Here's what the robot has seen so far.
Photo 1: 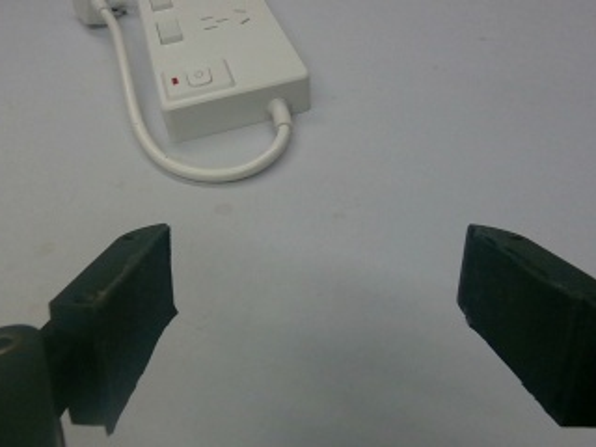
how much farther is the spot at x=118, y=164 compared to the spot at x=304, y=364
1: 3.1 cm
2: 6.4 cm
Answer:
2
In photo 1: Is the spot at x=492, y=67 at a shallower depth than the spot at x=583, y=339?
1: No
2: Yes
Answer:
1
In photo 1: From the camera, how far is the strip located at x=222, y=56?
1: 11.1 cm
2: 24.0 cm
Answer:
2
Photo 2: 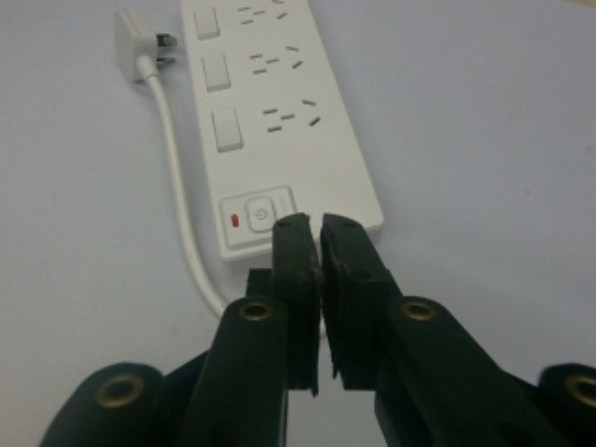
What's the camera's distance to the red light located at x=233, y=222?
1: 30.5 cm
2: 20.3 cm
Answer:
2
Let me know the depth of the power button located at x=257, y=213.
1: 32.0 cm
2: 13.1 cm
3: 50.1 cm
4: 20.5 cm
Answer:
4
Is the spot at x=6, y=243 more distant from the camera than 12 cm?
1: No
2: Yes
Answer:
2
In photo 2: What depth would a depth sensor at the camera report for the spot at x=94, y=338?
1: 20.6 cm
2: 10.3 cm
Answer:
1
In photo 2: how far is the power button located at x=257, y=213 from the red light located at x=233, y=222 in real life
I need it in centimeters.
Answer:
1.3 cm
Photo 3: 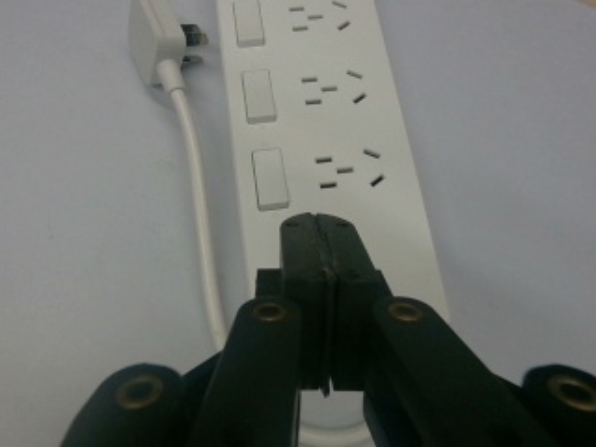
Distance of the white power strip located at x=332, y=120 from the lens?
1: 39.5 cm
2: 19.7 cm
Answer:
2
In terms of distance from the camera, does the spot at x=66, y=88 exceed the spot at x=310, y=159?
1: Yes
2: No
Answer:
1
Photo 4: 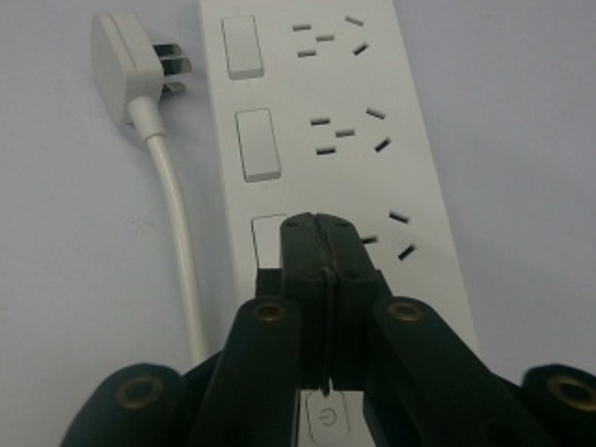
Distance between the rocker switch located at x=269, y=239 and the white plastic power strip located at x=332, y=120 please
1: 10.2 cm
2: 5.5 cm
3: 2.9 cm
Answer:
2
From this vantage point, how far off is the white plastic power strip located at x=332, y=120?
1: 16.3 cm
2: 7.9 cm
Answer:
1
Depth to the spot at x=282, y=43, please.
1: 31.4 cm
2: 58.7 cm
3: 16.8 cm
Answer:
3
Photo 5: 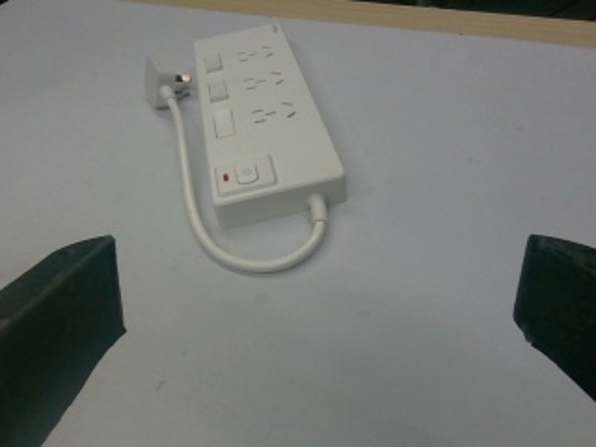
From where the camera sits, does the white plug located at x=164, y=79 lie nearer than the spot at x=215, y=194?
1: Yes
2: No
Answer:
2
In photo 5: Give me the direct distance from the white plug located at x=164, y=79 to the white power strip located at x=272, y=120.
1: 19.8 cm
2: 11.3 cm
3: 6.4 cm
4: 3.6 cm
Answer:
2
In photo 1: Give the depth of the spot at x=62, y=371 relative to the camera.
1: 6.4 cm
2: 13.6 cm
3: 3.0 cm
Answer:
1
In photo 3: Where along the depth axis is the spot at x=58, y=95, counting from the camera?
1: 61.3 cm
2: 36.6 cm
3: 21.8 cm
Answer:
3
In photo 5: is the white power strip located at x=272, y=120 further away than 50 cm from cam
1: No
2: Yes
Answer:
1
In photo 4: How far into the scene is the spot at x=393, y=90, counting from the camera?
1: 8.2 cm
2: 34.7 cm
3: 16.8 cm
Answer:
3
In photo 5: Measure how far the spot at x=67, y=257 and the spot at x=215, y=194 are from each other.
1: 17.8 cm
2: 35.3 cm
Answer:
1
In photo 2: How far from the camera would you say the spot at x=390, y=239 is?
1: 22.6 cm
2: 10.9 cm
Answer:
1
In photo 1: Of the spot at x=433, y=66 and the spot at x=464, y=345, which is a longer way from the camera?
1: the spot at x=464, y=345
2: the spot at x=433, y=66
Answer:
2
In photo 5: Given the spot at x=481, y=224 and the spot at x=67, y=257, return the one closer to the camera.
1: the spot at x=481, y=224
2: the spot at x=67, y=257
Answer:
2
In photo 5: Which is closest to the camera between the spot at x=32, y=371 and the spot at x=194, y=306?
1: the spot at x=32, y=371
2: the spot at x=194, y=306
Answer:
1
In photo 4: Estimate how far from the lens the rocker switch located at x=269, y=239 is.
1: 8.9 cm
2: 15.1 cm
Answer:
2
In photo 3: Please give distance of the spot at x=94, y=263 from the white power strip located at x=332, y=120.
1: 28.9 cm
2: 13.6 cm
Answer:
2
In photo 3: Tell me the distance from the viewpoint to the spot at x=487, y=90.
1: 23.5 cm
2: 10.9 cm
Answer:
1
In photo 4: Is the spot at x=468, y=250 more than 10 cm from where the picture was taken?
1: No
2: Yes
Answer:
2
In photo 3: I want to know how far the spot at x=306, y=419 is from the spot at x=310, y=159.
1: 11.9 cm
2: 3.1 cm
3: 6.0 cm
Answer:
1
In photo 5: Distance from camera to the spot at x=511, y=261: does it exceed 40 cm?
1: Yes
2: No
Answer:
2
